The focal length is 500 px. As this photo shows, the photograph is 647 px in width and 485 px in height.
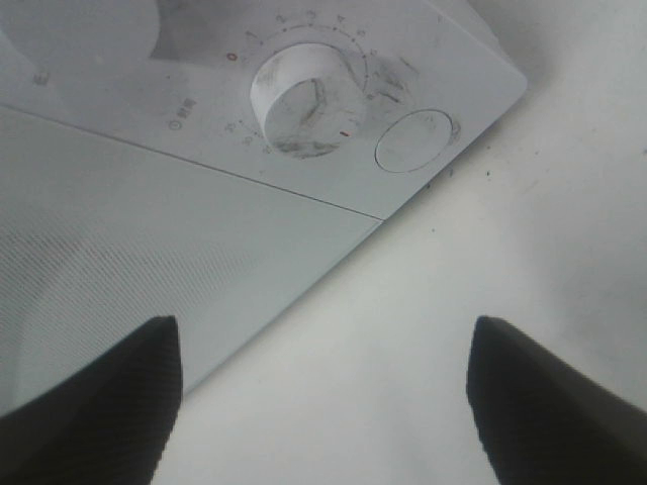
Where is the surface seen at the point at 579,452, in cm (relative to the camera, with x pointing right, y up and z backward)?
(3.8, -3.4, -7.6)

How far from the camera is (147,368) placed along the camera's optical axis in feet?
0.328

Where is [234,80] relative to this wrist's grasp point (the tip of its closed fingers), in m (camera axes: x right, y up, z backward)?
(-0.030, 0.078, -0.046)

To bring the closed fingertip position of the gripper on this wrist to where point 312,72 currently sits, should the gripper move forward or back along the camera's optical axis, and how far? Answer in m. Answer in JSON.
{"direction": "forward", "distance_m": 0.036}

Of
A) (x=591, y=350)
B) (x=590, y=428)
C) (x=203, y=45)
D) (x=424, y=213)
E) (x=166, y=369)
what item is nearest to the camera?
(x=590, y=428)

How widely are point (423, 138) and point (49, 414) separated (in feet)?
0.584

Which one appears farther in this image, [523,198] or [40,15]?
[523,198]

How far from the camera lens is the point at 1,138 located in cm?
16.0

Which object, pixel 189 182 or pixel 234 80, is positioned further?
pixel 189 182

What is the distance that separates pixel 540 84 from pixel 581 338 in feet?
0.373

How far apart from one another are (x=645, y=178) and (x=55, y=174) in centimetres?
21.5

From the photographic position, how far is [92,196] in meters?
0.190

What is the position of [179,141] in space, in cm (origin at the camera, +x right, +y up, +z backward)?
(-5.1, 2.9, -18.1)

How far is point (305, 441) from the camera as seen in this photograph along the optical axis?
0.294m

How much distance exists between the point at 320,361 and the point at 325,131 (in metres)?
0.169

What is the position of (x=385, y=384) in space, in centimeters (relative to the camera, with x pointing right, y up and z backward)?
(3.2, -8.3, -26.1)

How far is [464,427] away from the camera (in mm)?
224

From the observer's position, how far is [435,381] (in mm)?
240

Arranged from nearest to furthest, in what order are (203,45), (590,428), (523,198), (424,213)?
(590,428), (203,45), (523,198), (424,213)

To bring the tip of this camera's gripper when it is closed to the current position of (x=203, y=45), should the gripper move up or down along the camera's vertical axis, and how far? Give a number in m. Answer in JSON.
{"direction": "up", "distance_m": 0.085}

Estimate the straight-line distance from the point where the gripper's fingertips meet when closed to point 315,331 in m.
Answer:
0.190

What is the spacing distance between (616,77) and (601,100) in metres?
0.010

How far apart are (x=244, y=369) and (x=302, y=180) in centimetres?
18.7

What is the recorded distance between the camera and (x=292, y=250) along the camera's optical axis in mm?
258

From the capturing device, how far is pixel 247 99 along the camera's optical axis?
174 millimetres

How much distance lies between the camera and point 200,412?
1.246ft
